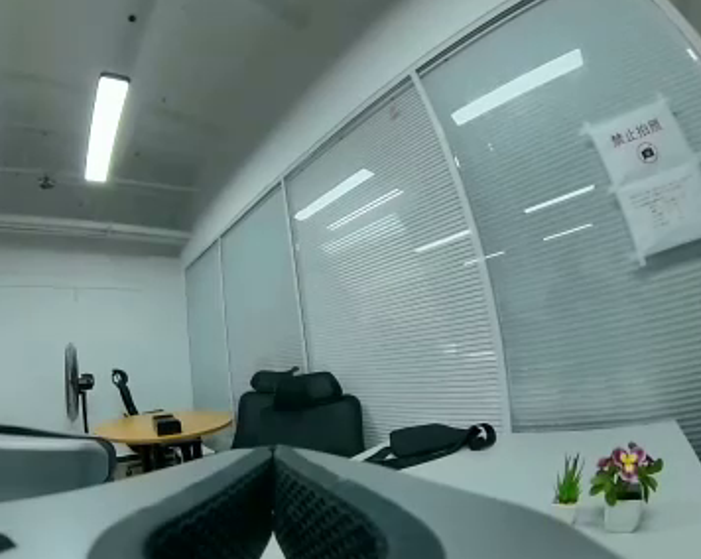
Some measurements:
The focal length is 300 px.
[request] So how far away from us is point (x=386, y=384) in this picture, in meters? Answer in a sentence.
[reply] In camera coordinates, point (x=386, y=384) has a depth of 1.339 meters.
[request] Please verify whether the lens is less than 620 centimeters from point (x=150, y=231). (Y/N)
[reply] Y
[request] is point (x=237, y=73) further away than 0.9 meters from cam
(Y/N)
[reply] Y
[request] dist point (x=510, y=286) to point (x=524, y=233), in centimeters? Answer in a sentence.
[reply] The direct distance between point (x=510, y=286) and point (x=524, y=233) works out to 19.0 centimeters.
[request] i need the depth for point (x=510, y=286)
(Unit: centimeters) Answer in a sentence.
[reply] From the lens, point (x=510, y=286) is about 104.8 centimeters away.
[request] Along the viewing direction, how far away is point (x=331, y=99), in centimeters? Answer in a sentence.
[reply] Looking through the camera, point (x=331, y=99) is about 169.4 centimeters away.
